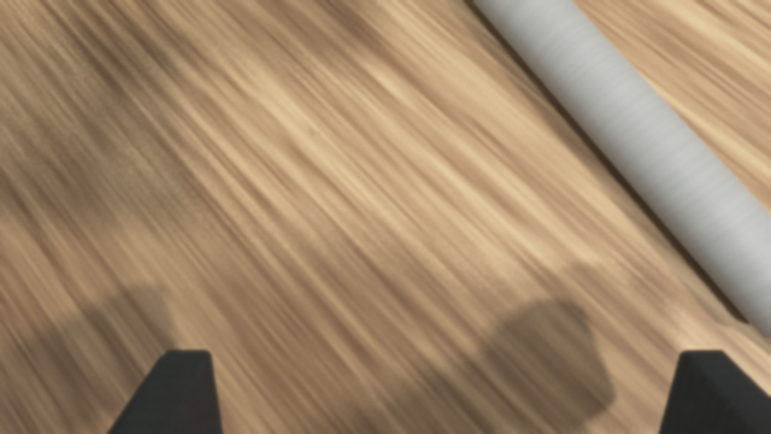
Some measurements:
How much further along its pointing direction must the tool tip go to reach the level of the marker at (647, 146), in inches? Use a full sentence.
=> The gripper's remaining advance to be level with the marker at (647, 146) is 1.2 inches.
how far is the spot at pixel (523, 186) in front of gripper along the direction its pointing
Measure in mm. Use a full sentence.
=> The along-axis distance from the fingertips to the spot at pixel (523, 186) works out to 43 millimetres.
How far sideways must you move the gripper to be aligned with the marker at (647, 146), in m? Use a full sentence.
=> In the left-right direction, the marker at (647, 146) is displaced from the claw by 0.041 metres to the right.
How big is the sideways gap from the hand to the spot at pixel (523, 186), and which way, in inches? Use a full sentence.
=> The lateral move that lines the hand up with the spot at pixel (523, 186) is 0.8 inches to the right.
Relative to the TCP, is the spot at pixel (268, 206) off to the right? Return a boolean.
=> false
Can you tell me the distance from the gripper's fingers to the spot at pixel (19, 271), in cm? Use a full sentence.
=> Distance from the claw tips to the spot at pixel (19, 271) is estimated at 10.7 centimetres.
